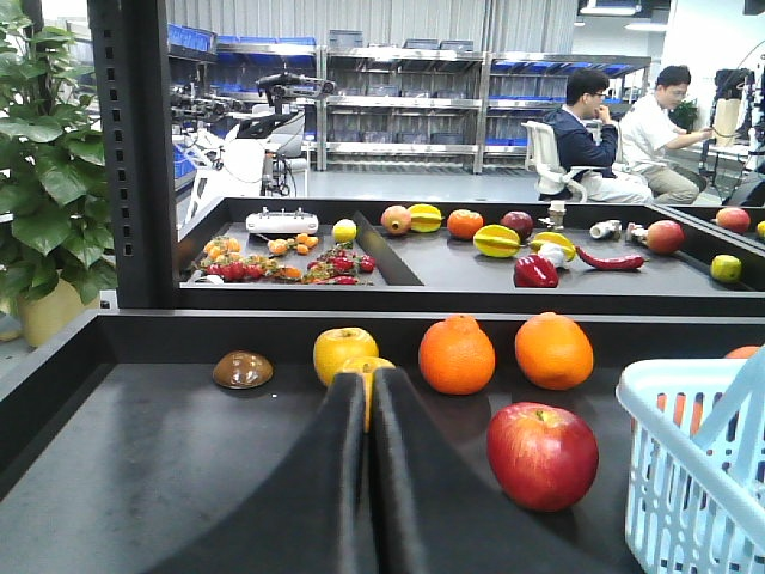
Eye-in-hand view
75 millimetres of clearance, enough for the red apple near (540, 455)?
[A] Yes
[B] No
[B] No
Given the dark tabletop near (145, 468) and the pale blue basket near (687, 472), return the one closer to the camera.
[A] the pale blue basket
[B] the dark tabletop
[A] the pale blue basket
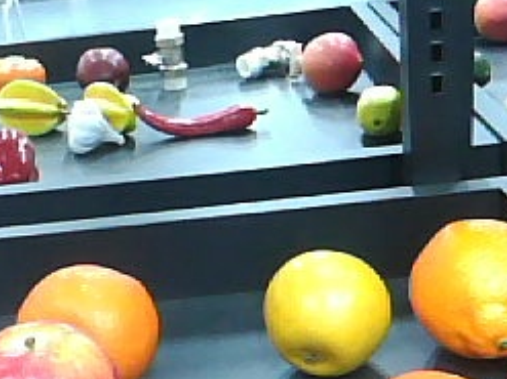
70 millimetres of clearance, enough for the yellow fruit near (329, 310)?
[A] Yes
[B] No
[B] No
